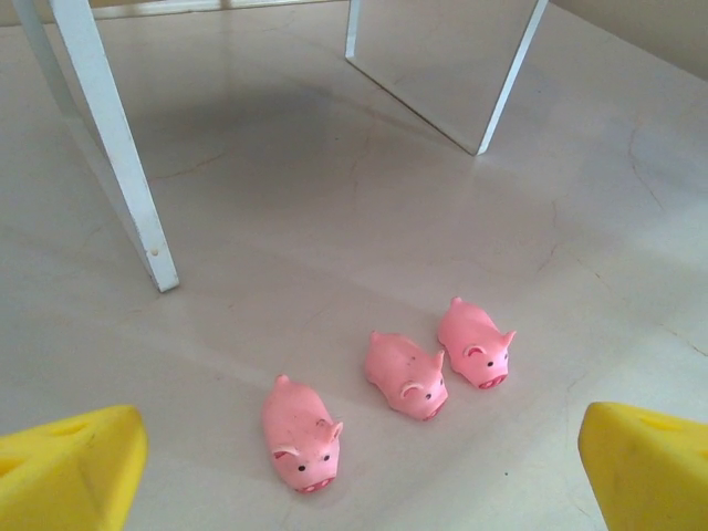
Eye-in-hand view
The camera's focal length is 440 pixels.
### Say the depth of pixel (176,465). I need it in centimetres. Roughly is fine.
20 centimetres.

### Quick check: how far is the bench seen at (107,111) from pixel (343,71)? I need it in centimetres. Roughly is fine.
34 centimetres.

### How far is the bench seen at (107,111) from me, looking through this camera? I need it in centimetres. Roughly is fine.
17 centimetres.

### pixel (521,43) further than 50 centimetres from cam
No.

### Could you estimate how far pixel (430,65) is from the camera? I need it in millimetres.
500 millimetres.

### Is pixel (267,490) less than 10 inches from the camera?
Yes.

